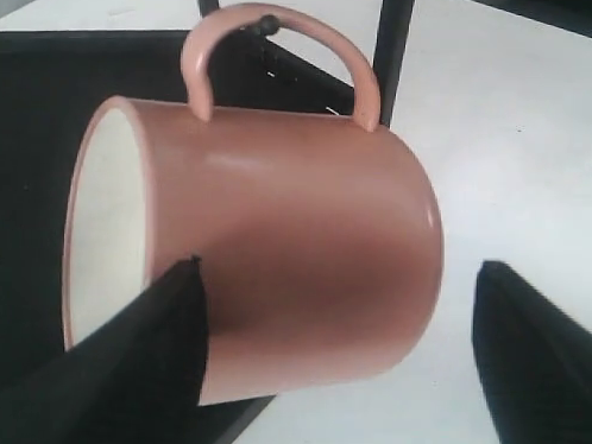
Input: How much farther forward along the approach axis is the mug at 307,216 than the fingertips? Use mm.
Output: 24 mm.
